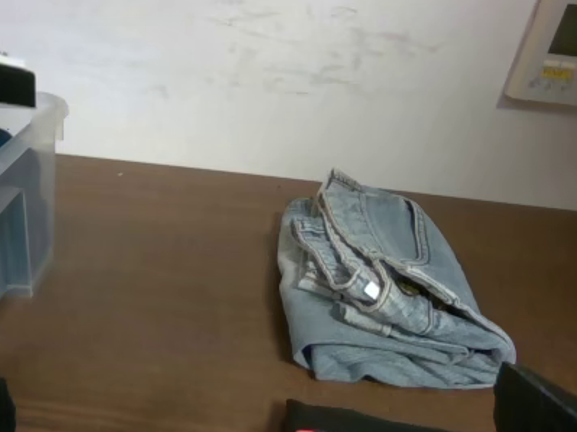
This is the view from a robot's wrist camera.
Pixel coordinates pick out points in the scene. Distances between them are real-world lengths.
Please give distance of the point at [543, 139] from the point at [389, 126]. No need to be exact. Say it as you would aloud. Eight inches.
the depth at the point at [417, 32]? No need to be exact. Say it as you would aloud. Twenty-two inches.
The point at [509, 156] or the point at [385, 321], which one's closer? The point at [385, 321].
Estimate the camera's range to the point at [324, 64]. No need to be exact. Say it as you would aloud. Twenty-two inches.
